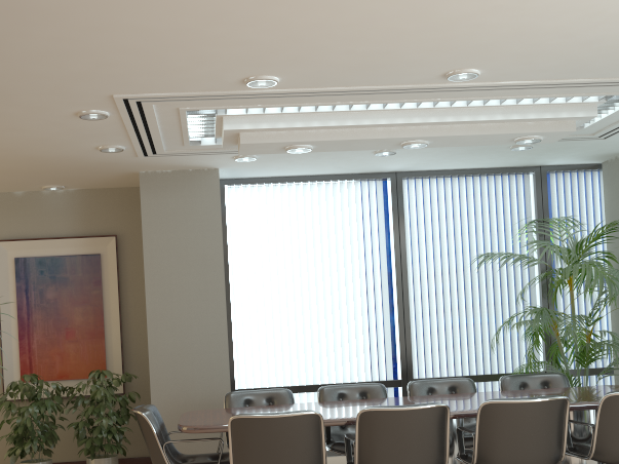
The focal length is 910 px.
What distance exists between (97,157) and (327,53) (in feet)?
11.1

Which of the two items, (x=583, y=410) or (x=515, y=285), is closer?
(x=583, y=410)

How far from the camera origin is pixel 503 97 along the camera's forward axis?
687 cm

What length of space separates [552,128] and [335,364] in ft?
12.2

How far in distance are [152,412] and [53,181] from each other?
3.23 metres

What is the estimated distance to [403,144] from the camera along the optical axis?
7409mm

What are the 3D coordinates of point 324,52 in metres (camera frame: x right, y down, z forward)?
(0.09, -1.06, 5.50)

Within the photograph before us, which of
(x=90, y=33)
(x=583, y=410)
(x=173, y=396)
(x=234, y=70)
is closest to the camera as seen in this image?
(x=90, y=33)

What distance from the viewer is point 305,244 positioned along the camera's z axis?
995 centimetres

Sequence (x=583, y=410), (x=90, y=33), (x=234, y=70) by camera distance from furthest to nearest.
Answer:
(x=583, y=410) > (x=234, y=70) > (x=90, y=33)

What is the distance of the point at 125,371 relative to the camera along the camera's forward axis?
9712mm

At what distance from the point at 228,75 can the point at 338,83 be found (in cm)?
80

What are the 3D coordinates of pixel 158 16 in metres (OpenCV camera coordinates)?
(-0.77, -1.09, 4.71)

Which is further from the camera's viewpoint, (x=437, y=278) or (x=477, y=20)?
(x=437, y=278)

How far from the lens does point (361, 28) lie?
5.09m

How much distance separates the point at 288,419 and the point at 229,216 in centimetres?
419

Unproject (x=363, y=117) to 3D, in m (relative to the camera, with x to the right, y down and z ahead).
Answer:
(0.41, -0.87, 7.06)

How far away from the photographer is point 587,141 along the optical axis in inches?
349

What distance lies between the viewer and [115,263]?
977 cm

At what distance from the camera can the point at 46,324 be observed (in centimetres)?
964

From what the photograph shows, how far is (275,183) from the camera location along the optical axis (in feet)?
32.4

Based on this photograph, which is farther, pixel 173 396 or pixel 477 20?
pixel 173 396

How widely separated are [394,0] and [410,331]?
563 cm
